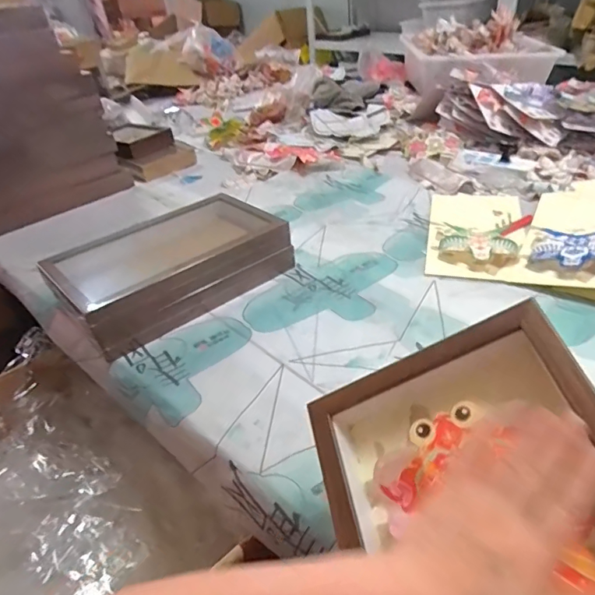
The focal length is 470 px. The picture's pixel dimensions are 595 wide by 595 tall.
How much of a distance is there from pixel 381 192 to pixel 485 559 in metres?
0.926

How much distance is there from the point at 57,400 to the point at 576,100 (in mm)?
1506

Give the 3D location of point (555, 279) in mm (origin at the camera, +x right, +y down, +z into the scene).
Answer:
(402, -28, 716)

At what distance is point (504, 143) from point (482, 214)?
0.296 meters

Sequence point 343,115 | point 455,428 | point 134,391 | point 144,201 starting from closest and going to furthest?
1. point 455,428
2. point 134,391
3. point 144,201
4. point 343,115

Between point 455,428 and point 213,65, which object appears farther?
point 213,65

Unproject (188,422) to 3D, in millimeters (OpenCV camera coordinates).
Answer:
(-133, 152, 569)

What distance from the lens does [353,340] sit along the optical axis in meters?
0.659

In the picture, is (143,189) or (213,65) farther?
(213,65)

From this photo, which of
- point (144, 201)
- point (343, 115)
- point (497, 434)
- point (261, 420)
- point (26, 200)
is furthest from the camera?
point (343, 115)

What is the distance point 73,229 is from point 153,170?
0.303 metres

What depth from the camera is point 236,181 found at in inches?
47.82

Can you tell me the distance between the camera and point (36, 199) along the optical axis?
1.087 m

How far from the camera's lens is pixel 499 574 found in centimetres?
24.8

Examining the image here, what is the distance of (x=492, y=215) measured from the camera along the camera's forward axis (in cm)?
94.0

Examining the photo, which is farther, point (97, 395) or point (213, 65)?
point (213, 65)

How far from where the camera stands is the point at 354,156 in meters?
1.273

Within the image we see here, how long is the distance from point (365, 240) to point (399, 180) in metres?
0.314

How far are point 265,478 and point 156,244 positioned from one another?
488mm

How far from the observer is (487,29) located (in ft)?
5.434

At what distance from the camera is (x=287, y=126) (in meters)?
1.453

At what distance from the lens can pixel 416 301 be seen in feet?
2.351

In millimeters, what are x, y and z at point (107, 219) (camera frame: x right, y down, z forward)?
(-450, -185, 1131)
